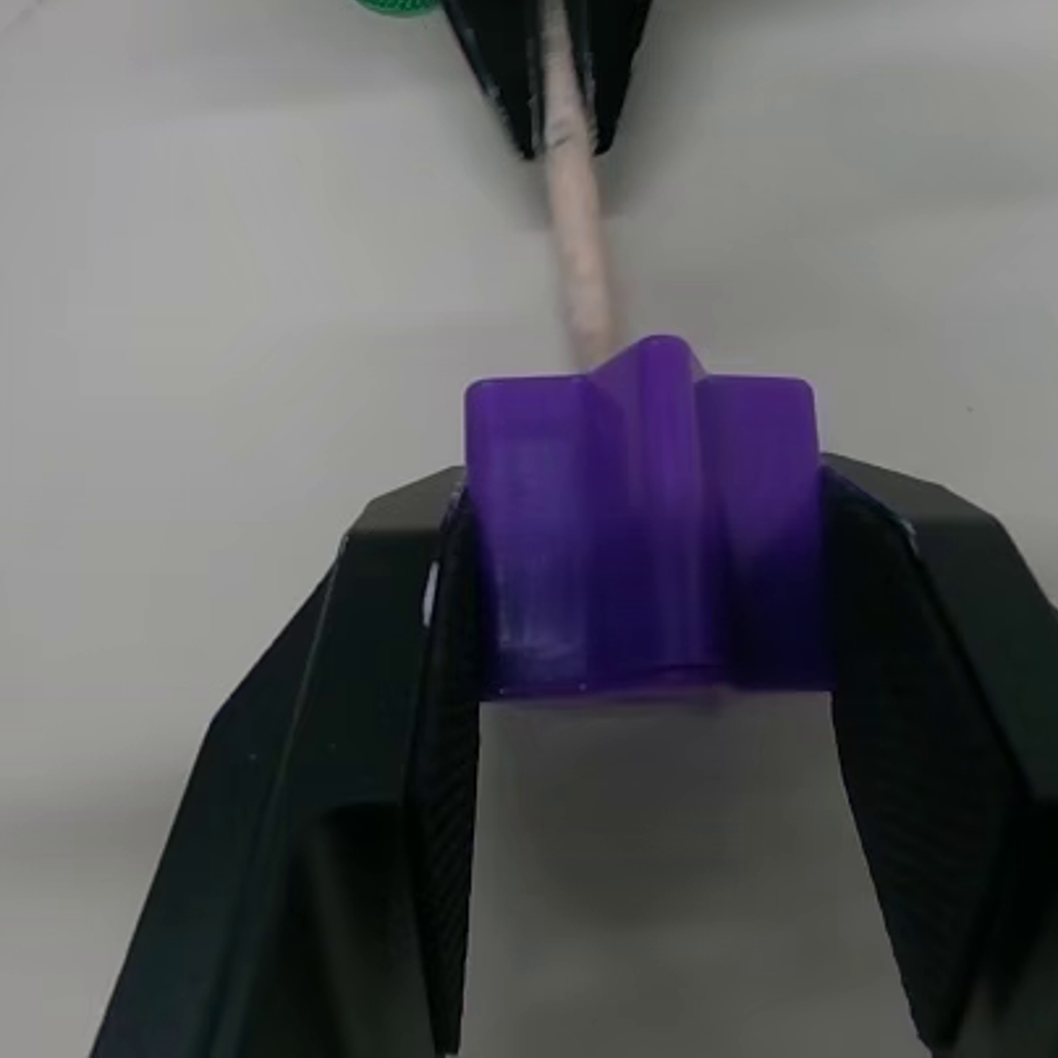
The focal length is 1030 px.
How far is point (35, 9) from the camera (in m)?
0.14
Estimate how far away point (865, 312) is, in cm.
11.8
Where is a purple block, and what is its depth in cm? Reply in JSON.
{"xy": [645, 496], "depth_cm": 8.2}
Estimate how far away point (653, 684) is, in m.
0.08
